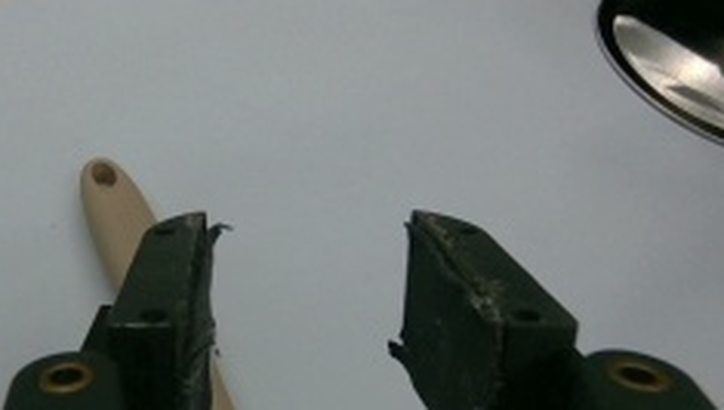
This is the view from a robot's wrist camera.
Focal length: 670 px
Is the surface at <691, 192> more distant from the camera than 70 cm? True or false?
false

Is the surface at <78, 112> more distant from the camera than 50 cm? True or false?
false

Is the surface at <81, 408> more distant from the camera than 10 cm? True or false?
false

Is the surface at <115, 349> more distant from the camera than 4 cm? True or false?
true

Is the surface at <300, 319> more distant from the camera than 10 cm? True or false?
true

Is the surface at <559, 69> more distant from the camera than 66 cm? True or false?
false

